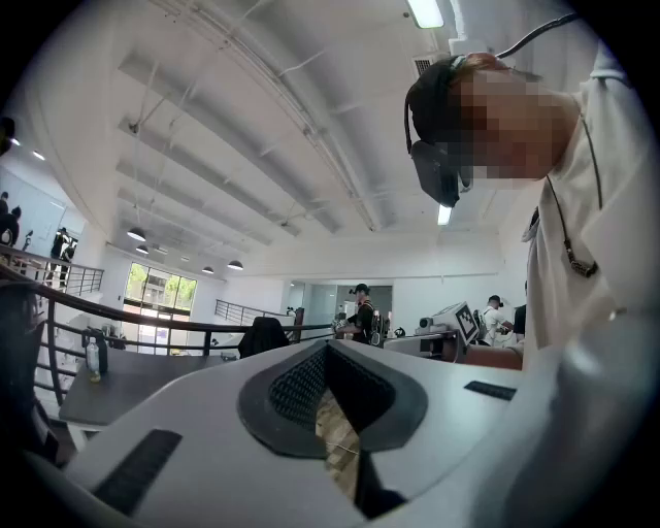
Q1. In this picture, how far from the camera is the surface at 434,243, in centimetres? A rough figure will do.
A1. Around 288 cm.

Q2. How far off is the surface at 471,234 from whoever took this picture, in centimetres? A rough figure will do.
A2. Close to 247 cm.

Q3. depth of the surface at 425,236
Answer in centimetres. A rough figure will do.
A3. Close to 302 cm.

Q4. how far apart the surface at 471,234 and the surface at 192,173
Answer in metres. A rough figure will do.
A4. 5.92 m or so.

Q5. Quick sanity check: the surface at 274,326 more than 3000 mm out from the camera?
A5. no

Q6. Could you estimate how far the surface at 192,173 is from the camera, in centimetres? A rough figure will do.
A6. 239 cm from the camera.

